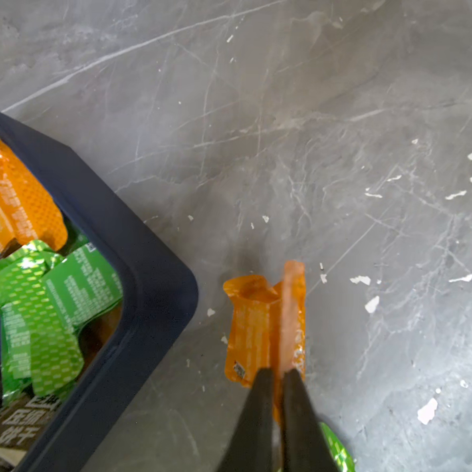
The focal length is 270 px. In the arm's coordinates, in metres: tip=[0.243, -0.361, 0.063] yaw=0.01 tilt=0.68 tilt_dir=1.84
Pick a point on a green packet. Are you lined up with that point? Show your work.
Green packet: pixel (83, 285)
Where the gripper would land, going straight down: (273, 383)
Offset right in the picture ≈ -0.104 m
Offset up in the picture ≈ 0.032 m
Picture right, in the arm's axes = (cos(yaw), sin(yaw)) = (cos(0.01), sin(0.01)) = (1.000, 0.010)
Picture up, in the arm's axes = (-sin(yaw), cos(yaw)) = (-0.010, 1.000)
Move = offset right · picture right + offset up · picture up = -0.104 · (1.000, 0.010) + 0.032 · (-0.010, 1.000) = (-0.104, 0.031) m
Target = tip + move = (0.243, -0.361) + (-0.104, 0.031) = (0.139, -0.330) m
Distance to move = √((-0.104)² + 0.031²) = 0.109 m
Lined up (within 0.02 m)? 0.109 ≥ 0.02, so no
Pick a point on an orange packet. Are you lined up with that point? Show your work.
Orange packet: pixel (8, 212)
Where the gripper would land, going straight down: (273, 383)
Offset right in the picture ≈ -0.158 m
Offset up in the picture ≈ 0.072 m
Picture right, in the arm's axes = (cos(yaw), sin(yaw)) = (cos(0.01), sin(0.01)) = (1.000, 0.010)
Picture up, in the arm's axes = (-sin(yaw), cos(yaw)) = (-0.010, 1.000)
Move = offset right · picture right + offset up · picture up = -0.158 · (1.000, 0.010) + 0.072 · (-0.010, 1.000) = (-0.159, 0.070) m
Target = tip + move = (0.243, -0.361) + (-0.159, 0.070) = (0.084, -0.291) m
Distance to move = √((-0.159)² + 0.070²) = 0.174 m
Lined up (within 0.02 m)? 0.174 ≥ 0.02, so no
